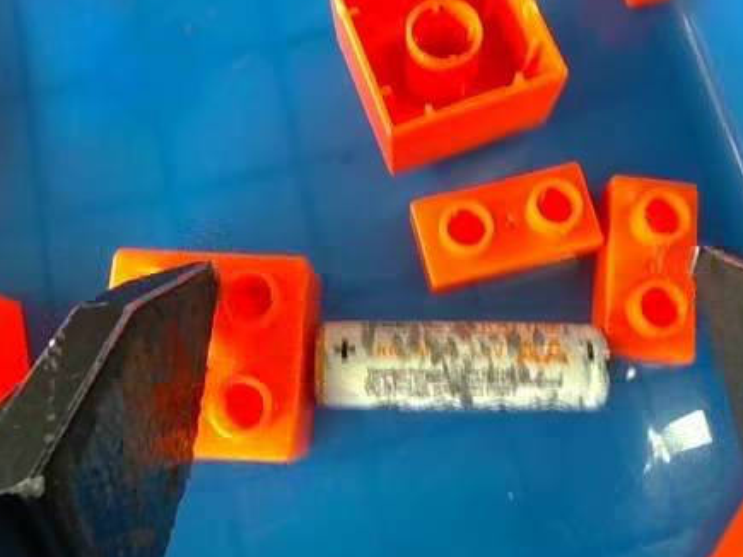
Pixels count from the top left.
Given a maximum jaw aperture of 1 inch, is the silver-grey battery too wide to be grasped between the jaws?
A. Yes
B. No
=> B. No
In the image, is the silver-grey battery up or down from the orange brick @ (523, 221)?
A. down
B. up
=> A. down
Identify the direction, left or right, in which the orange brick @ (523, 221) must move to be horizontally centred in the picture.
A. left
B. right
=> A. left
